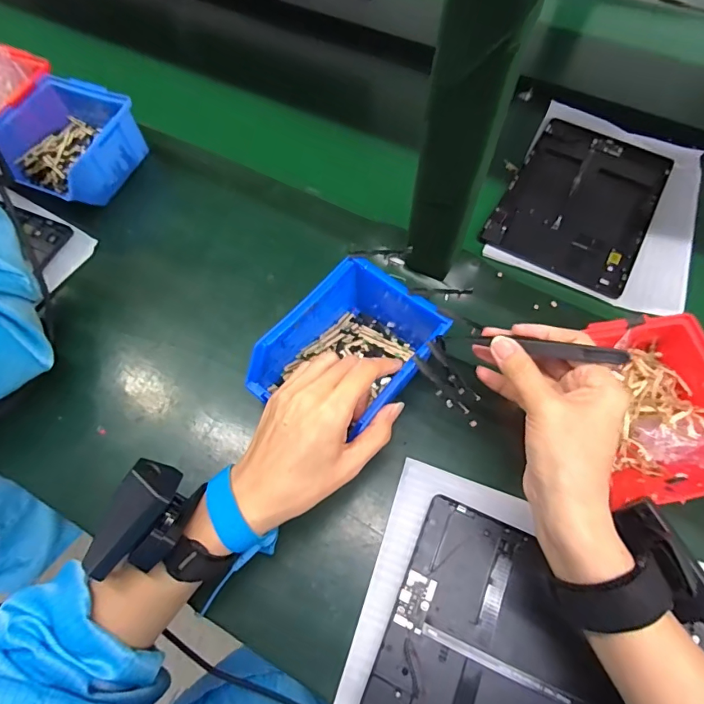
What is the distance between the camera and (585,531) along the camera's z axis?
0.24 meters

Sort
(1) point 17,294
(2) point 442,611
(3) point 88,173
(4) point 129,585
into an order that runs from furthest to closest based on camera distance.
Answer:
(3) point 88,173
(1) point 17,294
(2) point 442,611
(4) point 129,585

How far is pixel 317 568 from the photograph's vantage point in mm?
334

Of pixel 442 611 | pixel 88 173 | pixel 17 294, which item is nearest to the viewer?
pixel 442 611

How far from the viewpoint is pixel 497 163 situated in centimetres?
53.2

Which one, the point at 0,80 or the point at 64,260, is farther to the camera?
the point at 0,80

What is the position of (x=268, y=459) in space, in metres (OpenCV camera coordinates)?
(-0.054, 0.069, 0.283)

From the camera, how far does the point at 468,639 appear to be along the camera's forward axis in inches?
12.18

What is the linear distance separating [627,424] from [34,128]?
2.202 ft

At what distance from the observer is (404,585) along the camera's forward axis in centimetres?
32.4

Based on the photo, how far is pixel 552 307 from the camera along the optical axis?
0.43m

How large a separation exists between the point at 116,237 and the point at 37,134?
0.16 meters

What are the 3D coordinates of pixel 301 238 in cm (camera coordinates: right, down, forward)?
(-5.6, -12.4, 48.1)

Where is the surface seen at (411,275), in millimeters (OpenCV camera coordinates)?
(61, -78, 448)

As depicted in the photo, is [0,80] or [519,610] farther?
[0,80]

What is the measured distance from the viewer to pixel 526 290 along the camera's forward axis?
1.429ft

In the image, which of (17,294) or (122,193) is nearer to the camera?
(17,294)

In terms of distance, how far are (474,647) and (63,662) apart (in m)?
0.26

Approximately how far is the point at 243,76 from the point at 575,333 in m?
0.90

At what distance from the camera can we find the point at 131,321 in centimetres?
42.8

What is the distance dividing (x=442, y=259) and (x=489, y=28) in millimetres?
192

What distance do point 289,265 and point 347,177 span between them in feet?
2.16

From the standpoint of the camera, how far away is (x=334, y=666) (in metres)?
0.30
